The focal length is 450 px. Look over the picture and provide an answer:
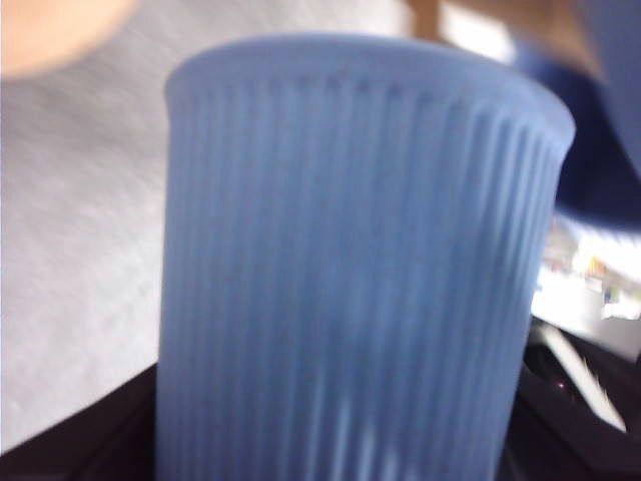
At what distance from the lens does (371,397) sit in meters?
0.063

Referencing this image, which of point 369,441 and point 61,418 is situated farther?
point 61,418

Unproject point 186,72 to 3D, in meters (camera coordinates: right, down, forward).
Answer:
(-0.022, -0.026, 0.070)

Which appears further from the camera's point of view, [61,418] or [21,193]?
[61,418]

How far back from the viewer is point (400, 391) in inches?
2.51

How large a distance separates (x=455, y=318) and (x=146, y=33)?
217 millimetres

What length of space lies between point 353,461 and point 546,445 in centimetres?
3.4

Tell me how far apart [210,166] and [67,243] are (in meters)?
0.199

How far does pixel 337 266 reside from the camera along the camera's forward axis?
0.061 meters

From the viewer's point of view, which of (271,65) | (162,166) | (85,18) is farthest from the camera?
(162,166)

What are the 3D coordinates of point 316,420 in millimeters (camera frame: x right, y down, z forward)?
(-2, 25, 63)

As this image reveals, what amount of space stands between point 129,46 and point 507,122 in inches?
8.06

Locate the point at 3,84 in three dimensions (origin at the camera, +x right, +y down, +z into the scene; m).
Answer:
(-0.120, -0.056, 0.165)

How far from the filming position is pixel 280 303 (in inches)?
2.44

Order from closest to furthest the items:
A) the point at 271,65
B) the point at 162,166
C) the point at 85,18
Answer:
the point at 271,65 → the point at 85,18 → the point at 162,166

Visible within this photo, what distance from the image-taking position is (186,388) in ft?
0.233

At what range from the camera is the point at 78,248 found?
0.237 metres

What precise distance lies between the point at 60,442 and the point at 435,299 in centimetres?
6.6

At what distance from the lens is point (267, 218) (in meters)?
0.062

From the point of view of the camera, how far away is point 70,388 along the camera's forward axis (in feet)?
0.935

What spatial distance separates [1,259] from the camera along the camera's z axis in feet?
0.642

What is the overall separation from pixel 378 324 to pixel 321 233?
15 millimetres

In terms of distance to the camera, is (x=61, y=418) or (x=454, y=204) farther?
(x=61, y=418)
